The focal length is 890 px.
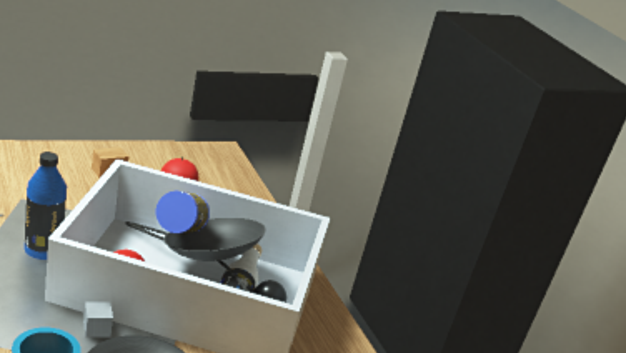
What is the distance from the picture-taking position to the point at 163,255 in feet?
5.14

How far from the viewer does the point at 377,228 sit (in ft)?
9.37

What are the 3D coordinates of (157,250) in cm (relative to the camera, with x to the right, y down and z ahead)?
(-27.9, 13.2, 157.5)

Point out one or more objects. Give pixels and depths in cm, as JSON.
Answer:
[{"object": "cube", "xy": [97, 320], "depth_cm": 131.6}, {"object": "bottle", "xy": [44, 205], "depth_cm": 142.8}, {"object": "bowl", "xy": [217, 238], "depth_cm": 155.2}]

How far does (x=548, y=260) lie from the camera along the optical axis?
8.174 feet

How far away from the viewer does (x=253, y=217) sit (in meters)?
1.58

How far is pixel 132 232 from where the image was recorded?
161.0 centimetres

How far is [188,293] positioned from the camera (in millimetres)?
1327

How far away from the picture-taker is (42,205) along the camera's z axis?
142.8 centimetres

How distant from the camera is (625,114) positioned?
2.31 m
